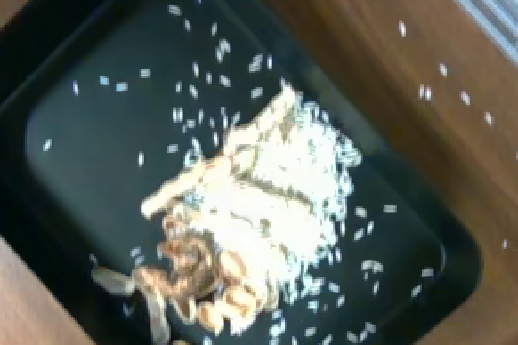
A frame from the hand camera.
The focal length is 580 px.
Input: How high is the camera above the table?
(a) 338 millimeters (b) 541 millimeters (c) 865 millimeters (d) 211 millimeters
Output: (a) 338 millimeters
